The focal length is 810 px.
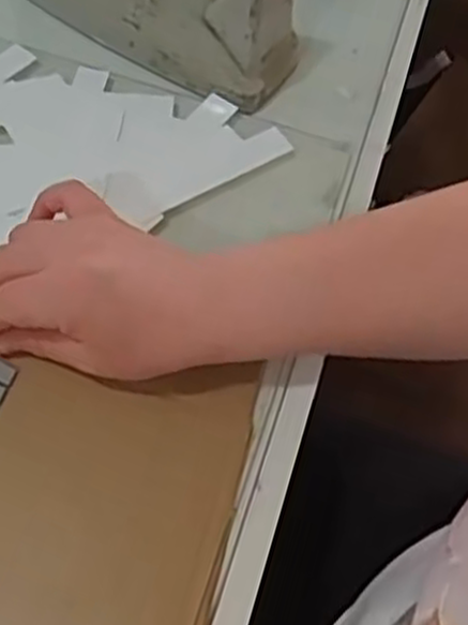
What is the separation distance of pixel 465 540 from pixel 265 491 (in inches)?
4.82

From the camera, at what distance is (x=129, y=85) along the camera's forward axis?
51.6 centimetres

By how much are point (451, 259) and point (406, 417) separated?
26.6 centimetres

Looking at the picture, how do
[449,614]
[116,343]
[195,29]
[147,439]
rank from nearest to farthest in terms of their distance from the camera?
[449,614]
[116,343]
[147,439]
[195,29]

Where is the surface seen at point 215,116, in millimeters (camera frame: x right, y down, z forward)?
(-11, -125, 507)

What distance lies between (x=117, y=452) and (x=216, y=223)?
14.5 centimetres

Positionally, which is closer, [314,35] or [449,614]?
[449,614]

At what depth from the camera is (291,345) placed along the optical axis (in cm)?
39.8

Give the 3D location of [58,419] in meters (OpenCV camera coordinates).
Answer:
(-0.089, 0.053, 0.417)

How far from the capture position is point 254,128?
1.660ft

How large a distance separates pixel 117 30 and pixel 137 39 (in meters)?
0.017

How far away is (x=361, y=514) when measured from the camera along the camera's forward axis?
650 mm

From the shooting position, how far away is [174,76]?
1.719ft

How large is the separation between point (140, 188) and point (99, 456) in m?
0.157

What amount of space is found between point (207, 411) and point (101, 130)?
18.7 centimetres

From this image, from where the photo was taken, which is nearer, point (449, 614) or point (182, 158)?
point (449, 614)

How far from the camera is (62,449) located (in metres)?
0.414

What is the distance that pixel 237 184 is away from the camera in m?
0.488

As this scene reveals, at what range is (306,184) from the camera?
498 mm

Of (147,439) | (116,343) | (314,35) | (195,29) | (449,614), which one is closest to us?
(449,614)

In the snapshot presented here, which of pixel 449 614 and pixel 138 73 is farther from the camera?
pixel 138 73

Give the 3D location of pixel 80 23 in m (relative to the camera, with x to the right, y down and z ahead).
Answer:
(-0.106, -0.200, 0.534)

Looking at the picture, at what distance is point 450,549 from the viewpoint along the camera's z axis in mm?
330
